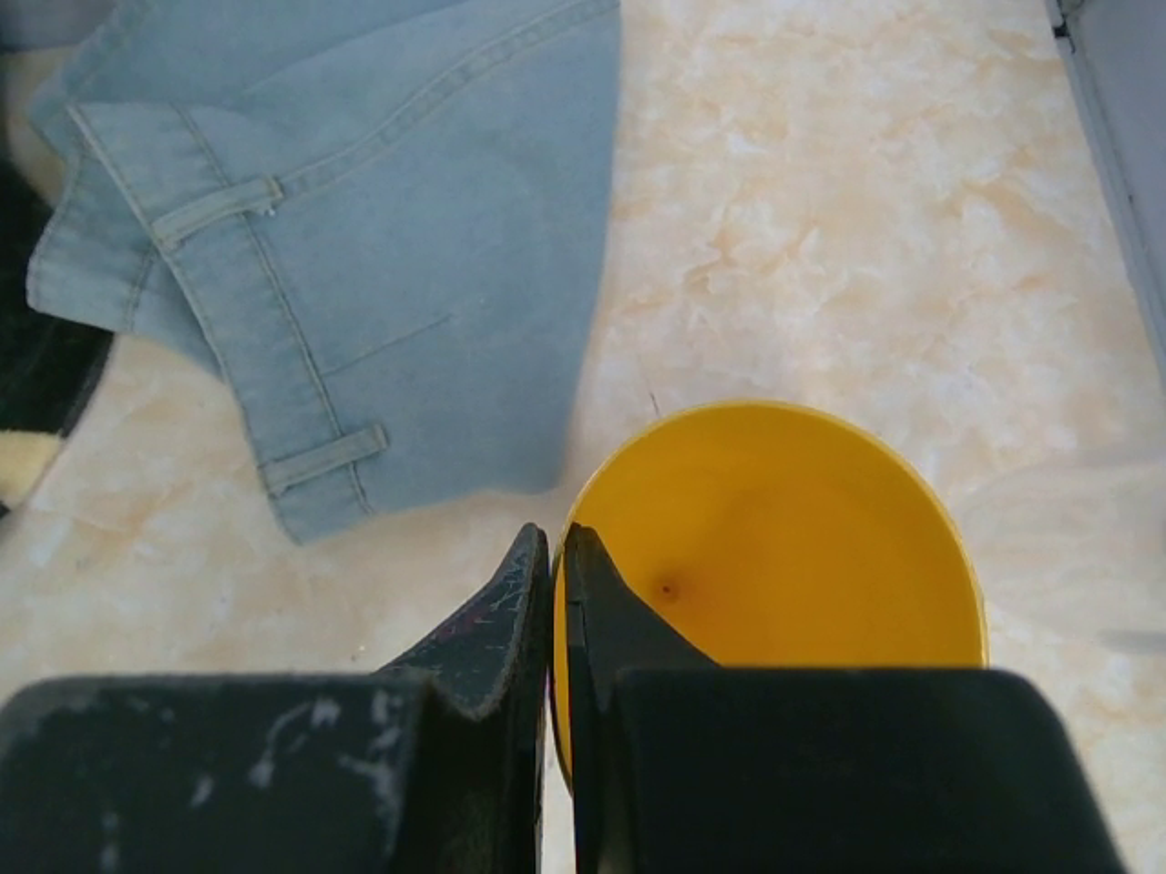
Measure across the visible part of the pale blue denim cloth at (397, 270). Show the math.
True span ≈ 24.6 cm
Edges: (31, 270), (600, 270)
Apparent span = 600 − 31 = 569 px
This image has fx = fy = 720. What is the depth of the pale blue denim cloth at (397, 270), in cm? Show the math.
Distance from the camera = focal length × true span ÷ apparent span = 720 × 24.6 ÷ 569 = 31.1 cm
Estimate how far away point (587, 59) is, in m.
0.337
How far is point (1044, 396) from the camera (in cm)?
37.4
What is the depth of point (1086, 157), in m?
0.398
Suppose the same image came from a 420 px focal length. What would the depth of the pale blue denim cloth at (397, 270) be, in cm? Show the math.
Distance from the camera = focal length × true span ÷ apparent span = 420 × 24.6 ÷ 569 = 18.2 cm
